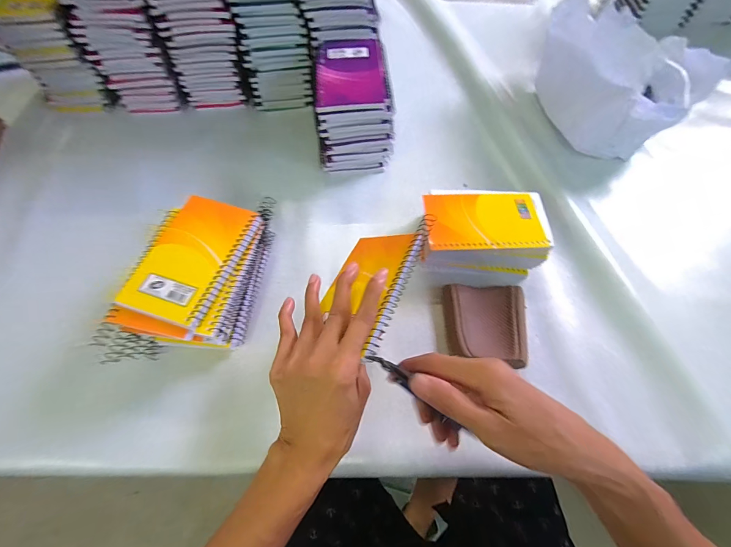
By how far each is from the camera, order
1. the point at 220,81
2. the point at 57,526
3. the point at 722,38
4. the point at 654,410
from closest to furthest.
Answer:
the point at 654,410, the point at 220,81, the point at 722,38, the point at 57,526

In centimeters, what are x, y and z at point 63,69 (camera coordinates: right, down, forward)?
(-45.2, -30.6, 50.9)

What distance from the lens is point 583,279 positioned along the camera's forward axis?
1.315 ft

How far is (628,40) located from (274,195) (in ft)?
1.59

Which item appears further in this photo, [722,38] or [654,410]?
[722,38]

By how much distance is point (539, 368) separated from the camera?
360 mm

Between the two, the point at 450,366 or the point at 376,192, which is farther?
the point at 376,192

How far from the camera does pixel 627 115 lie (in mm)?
422

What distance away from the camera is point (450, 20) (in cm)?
70.1

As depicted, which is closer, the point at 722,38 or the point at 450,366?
the point at 450,366

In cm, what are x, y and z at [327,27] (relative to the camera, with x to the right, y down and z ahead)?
(-5.2, -33.5, 46.2)

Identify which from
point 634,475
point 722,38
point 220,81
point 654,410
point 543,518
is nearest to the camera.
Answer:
point 634,475

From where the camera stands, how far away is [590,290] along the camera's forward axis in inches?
15.53

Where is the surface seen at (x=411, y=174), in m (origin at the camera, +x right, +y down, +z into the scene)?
(0.067, -0.143, 0.492)

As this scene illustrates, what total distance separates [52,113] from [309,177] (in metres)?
0.46

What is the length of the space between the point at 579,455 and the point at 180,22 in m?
0.63

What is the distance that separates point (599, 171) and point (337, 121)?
381 mm

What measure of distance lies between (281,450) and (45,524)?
4.329ft

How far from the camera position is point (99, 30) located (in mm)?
463

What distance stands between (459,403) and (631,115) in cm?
43.3

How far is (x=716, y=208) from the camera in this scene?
48.1cm

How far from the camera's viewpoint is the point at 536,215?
39.4 cm

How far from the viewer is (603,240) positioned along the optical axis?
0.42 m
